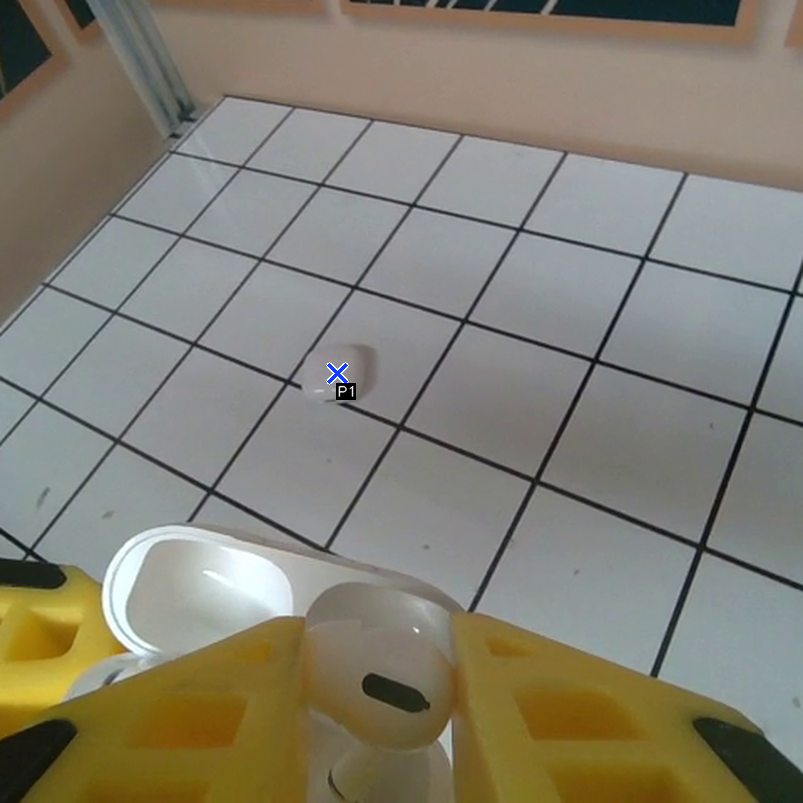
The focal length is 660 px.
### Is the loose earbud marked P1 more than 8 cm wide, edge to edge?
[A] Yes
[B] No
[B] No

